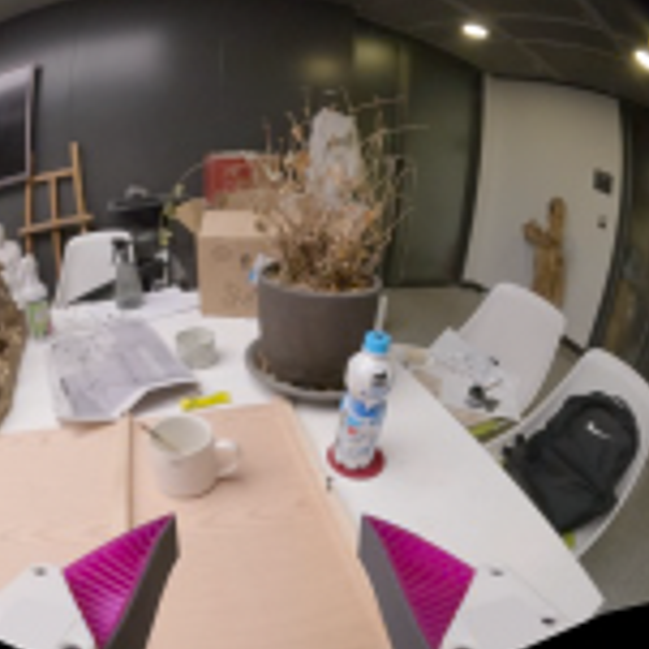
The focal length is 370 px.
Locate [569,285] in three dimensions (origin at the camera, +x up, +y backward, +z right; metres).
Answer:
(0.468, -3.028, 2.384)

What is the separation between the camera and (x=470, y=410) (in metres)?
1.153

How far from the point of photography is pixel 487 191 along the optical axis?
3723 mm

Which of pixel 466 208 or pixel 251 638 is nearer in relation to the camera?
pixel 251 638

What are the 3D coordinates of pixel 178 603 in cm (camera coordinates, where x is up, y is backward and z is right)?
(-29.2, -29.2, -14.7)

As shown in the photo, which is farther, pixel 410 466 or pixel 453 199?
pixel 453 199

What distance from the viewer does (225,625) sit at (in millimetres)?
281

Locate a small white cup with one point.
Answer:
[186, 444]

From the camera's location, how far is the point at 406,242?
142.65 inches

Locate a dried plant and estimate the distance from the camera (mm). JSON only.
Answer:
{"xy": [328, 234], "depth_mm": 634}

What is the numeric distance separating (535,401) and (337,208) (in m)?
2.231

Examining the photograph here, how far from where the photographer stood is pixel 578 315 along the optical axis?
297.3 cm

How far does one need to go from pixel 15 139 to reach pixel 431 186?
3568 mm

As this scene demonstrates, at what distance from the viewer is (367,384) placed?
469 mm

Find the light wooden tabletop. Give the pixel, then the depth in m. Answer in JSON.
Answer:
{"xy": [255, 547], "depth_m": 0.379}

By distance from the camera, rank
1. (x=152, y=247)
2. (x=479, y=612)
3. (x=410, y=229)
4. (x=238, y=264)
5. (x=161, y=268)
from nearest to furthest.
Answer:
(x=479, y=612) → (x=238, y=264) → (x=161, y=268) → (x=152, y=247) → (x=410, y=229)

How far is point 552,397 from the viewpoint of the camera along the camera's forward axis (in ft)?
3.377

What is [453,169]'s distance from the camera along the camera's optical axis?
3.538 m

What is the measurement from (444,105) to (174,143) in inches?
103.91

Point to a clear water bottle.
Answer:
[363, 401]

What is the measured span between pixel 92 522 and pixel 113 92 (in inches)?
101.68
